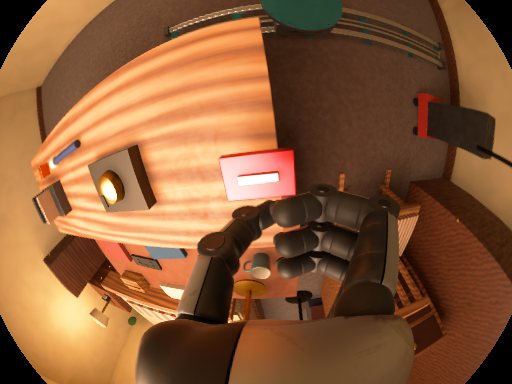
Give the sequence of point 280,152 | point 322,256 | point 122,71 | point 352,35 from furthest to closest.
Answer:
point 352,35 → point 122,71 → point 280,152 → point 322,256

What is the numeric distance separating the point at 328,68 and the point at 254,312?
2268mm

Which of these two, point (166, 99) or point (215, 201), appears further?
point (215, 201)

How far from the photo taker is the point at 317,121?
0.976 metres

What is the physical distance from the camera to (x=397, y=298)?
2.385ft

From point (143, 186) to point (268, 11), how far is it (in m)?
0.938

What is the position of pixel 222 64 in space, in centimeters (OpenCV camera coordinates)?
(-5.5, -20.8, 22.2)

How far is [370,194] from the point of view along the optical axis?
1.178 meters

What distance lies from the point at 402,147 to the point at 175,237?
1.559 m

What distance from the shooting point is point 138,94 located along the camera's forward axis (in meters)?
0.242

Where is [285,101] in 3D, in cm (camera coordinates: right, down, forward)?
(18.0, -55.3, 93.6)

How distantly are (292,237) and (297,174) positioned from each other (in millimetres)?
1099

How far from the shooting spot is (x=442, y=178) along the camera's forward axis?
3.315ft

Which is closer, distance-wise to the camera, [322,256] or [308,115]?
[322,256]

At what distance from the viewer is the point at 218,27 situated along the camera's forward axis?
0.188 metres

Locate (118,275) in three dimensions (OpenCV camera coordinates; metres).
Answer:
(-1.434, 0.871, 1.224)

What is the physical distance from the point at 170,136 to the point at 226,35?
20.9 centimetres

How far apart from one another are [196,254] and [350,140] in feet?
3.845

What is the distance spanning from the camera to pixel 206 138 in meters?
0.282

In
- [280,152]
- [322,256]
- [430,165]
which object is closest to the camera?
[322,256]

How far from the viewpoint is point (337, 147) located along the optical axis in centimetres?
104.0

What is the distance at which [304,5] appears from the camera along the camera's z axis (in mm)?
459

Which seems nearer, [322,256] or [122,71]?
[322,256]
